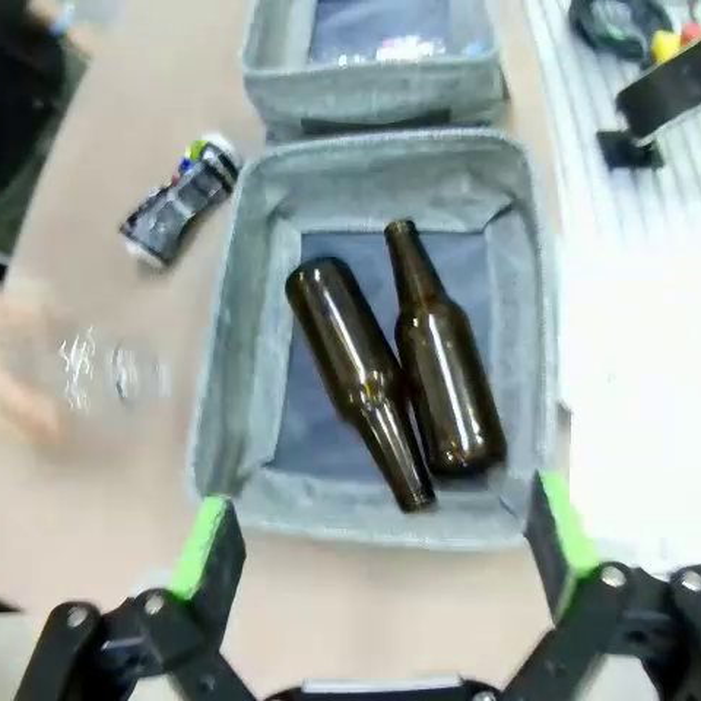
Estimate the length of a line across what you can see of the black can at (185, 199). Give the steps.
Physical span ≈ 13.1 cm
Edge pixels: (136, 255), (231, 148)
Span in the image = √((231 - 136)² + (255 - 148)²) = 143 px
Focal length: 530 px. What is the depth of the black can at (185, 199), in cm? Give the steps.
Distance = focal length · physical span / span in the image = 530 · 13.1 / 143 = 48.6 cm
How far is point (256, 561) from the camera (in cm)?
38.4
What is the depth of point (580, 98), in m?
0.562
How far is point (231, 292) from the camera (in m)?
0.382
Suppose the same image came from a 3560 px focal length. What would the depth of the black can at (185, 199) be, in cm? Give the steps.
Distance = focal length · physical span / span in the image = 3560 · 13.1 / 143 = 326.1 cm
